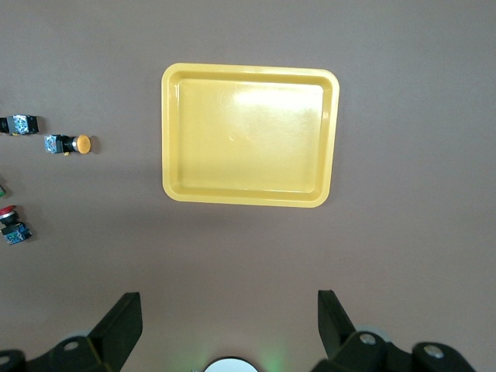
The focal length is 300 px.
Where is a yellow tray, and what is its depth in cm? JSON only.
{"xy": [249, 131], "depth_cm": 59.9}
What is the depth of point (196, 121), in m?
0.598
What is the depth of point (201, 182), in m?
0.623
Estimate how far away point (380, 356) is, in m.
0.095
